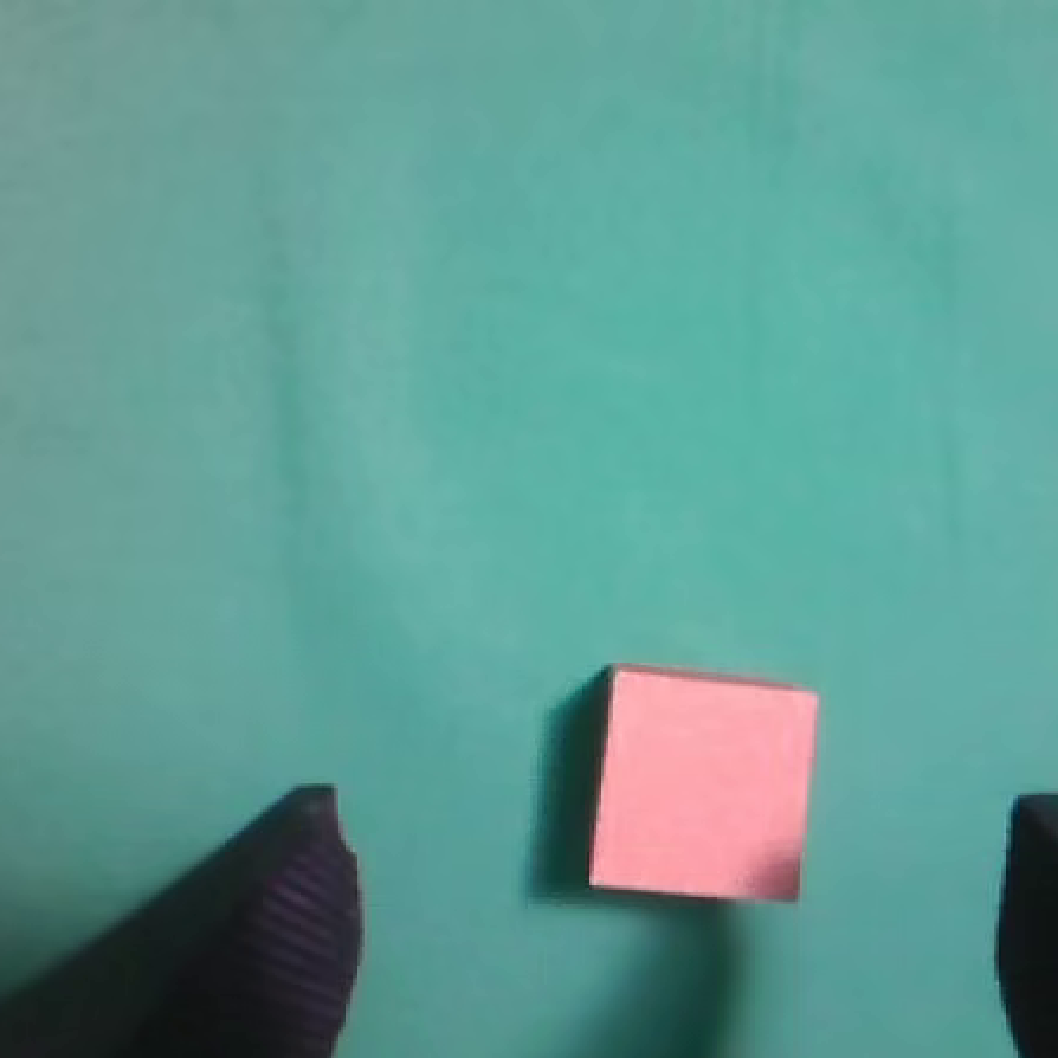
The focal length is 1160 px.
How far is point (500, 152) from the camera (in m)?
0.193
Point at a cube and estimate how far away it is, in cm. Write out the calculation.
Position in the image: (704, 784)
Endpoints: (693, 896), (715, 677)
Size in pixels = √((715 − 693)² + (896 − 677)²) = 220 px
Physical size ≈ 3.0 cm
Distance from the camera = focal length × physical size / size in pixels = 1160 × 3.0 / 220 = 15.8 cm
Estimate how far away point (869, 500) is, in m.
0.194
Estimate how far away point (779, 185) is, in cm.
19.7
